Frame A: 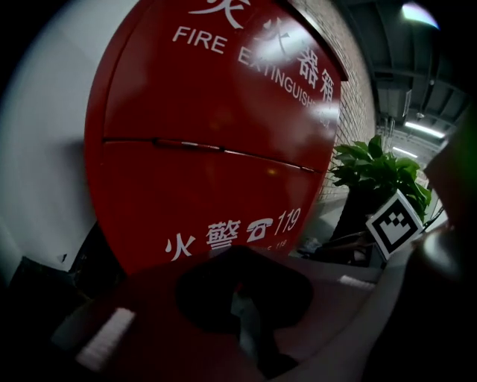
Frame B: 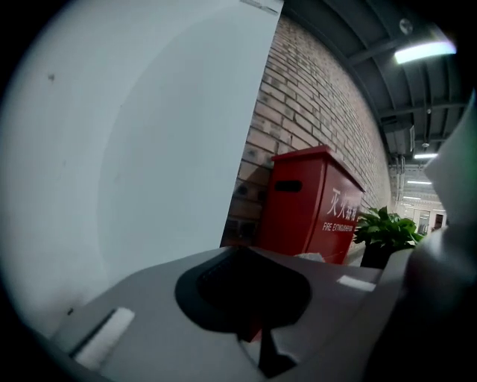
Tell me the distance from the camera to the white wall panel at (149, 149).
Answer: Depth: 10.3 centimetres.
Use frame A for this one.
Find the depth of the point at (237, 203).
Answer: 11.8 centimetres from the camera.
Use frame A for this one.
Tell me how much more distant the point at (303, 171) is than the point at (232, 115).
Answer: About 7.5 centimetres.
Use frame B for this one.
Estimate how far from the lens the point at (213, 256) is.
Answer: I'd say 8.0 centimetres.
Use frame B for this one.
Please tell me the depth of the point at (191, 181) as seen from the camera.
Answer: It's about 12.7 centimetres away.
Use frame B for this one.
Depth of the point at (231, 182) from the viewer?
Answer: Its depth is about 15.2 centimetres.
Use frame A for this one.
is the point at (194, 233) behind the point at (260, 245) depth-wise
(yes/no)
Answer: no
